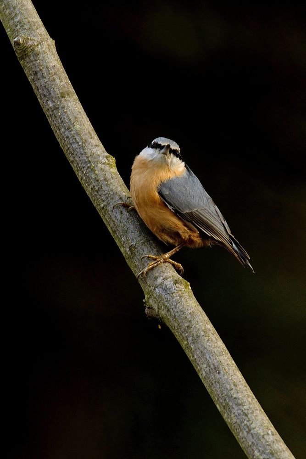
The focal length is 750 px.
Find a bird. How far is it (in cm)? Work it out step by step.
Location: (176, 204)
Edges: (141, 151), (252, 272)
Size in pixels = √((252 - 141)² + (272 - 151)²) = 164 px
True size ≈ 11.8 cm
Depth = focal length × true size / size in pixels = 750 × 11.8 / 164 = 54.0 cm
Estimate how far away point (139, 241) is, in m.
0.482
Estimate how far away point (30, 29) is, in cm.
50.2
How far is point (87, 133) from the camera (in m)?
0.491
